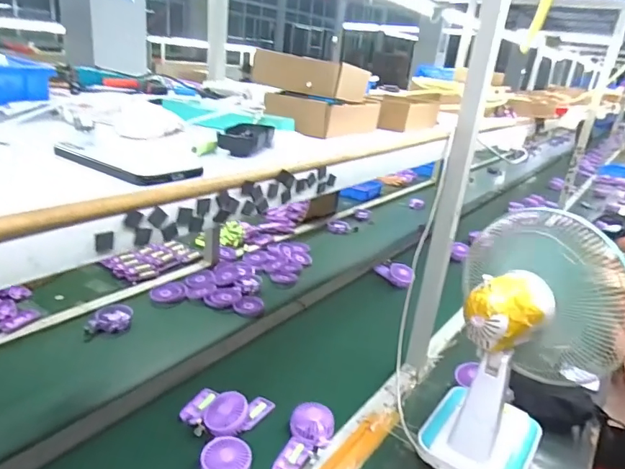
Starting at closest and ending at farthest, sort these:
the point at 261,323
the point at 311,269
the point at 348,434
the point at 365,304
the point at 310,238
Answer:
the point at 348,434 → the point at 261,323 → the point at 365,304 → the point at 311,269 → the point at 310,238

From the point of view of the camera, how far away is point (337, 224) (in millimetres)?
1929

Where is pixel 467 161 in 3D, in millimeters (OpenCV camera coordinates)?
(320, -151, 945)

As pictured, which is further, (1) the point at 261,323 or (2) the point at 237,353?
(1) the point at 261,323

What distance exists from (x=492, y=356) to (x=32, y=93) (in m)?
0.86

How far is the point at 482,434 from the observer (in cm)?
81.7

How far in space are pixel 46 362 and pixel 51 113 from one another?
630 millimetres

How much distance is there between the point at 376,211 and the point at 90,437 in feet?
5.27

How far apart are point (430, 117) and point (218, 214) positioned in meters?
0.58

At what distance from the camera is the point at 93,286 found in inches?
52.73

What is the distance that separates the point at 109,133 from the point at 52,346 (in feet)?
2.33

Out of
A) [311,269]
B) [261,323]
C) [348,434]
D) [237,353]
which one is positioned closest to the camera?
[348,434]

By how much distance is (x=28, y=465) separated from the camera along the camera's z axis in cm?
79.7

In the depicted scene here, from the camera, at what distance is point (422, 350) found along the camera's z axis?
3.710ft

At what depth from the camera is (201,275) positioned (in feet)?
4.74

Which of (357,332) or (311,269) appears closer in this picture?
(357,332)

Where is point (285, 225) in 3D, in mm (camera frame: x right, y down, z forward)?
(-110, -35, 1868)

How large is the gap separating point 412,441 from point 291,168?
2.087 feet

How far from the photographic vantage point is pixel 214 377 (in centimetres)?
102.6

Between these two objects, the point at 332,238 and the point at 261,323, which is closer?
the point at 261,323

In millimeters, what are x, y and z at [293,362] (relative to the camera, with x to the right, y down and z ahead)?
(-47, 316, 1137)

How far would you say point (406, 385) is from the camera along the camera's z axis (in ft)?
3.61

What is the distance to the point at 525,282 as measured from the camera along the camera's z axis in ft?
2.56
